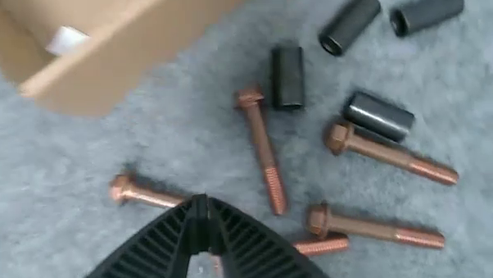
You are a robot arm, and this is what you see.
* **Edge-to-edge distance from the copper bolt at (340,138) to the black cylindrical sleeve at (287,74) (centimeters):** 1.9
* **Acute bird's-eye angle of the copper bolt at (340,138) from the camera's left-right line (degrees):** 15
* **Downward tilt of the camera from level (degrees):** 84
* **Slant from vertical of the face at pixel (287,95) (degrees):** 75
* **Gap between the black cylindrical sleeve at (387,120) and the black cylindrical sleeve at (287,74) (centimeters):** 2.2
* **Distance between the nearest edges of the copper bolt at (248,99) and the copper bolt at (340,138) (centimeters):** 2.8
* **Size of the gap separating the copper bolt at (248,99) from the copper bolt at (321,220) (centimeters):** 1.2
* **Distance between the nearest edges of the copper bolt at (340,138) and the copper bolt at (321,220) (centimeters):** 2.6
